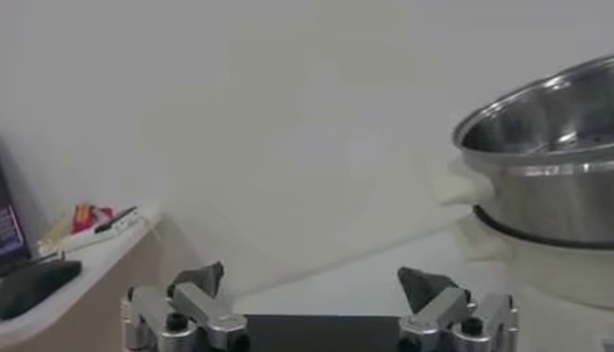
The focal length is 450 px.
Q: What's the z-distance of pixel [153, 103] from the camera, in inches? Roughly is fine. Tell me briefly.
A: Pixel [153, 103] appears at a camera distance of 29in.
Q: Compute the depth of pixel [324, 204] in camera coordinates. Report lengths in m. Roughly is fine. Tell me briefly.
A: From the viewpoint of this photo, pixel [324, 204] is 0.76m away.
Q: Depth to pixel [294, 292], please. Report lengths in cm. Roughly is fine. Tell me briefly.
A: Pixel [294, 292] appears at a camera distance of 75cm.
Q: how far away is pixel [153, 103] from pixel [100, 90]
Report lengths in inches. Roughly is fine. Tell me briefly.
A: Measured point to point, pixel [100, 90] and pixel [153, 103] are 4in apart.
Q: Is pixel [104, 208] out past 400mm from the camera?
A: yes
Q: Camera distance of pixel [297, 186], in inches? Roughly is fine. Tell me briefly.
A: Measured from the camera, pixel [297, 186] is 30in away.
